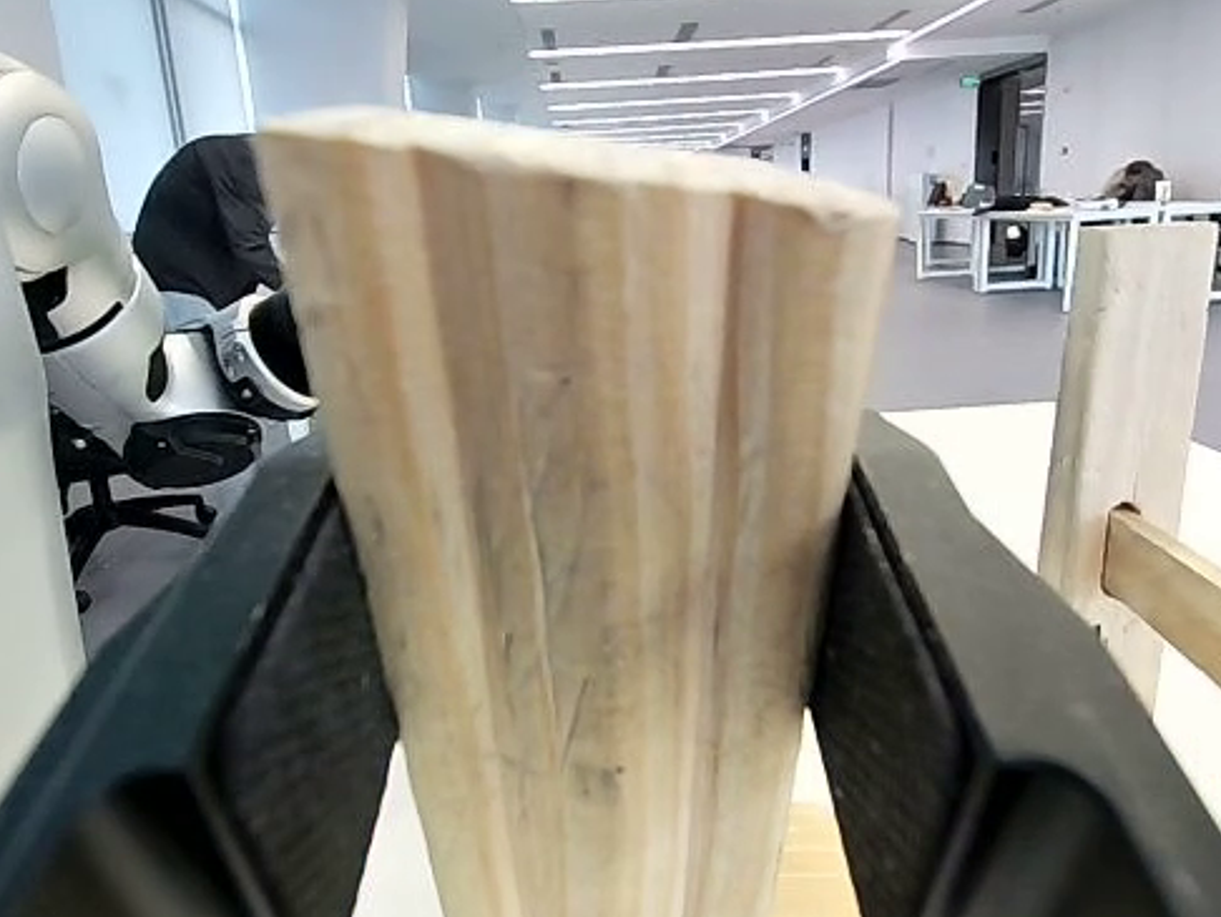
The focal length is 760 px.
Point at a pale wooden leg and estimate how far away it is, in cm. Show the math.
Pixel: (1136, 337)
Edges: (1054, 449), (1183, 467)
Size in pixels = sqrt((1183 - 1054)**2 + (467 - 449)**2) = 130 px
Physical size ~ 3.4 cm
Depth = focal length * physical size / size in pixels = 760 * 3.4 / 130 = 19.9 cm
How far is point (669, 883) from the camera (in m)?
0.087
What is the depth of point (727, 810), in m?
0.084
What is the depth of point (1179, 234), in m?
0.178
